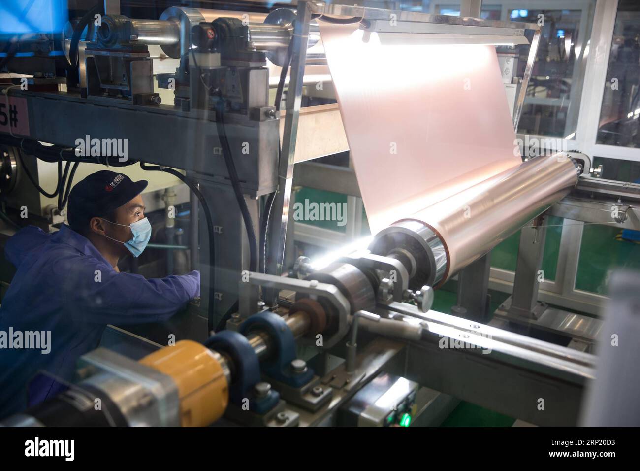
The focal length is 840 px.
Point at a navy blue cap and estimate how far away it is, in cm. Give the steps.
Pixel: (100, 196)
Edges: (68, 211), (146, 180)
Size in the image = sqrt((146 - 68)^2 + (211 - 180)^2) = 84 px
Physical size: about 29.7 cm
Depth = focal length * physical size / size in the image = 840 * 29.7 / 84 = 297.0 cm
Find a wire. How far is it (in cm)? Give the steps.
Pixel: (209, 231)
Edges: (177, 171), (213, 328)
Size in the image = sqrt((213 - 177)^2 + (328 - 171)^2) = 161 px
Physical size: about 43.7 cm
Depth = focal length * physical size / size in the image = 840 * 43.7 / 161 = 228.0 cm
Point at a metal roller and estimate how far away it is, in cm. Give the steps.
Pixel: (477, 219)
Edges: (379, 253), (580, 165)
Size in the image = sqrt((580 - 379)^2 + (253 - 165)^2) = 219 px
Physical size: about 68.8 cm
Depth = focal length * physical size / size in the image = 840 * 68.8 / 219 = 263.9 cm
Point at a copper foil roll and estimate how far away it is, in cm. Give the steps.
Pixel: (435, 146)
Edges: (349, 25), (503, 238)
Size in the image = sqrt((503 - 349)^2 + (238 - 25)^2) = 263 px
Physical size: about 85.1 cm
Depth = focal length * physical size / size in the image = 840 * 85.1 / 263 = 271.8 cm
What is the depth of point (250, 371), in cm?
186.9
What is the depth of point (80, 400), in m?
1.651
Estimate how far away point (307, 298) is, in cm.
209.9
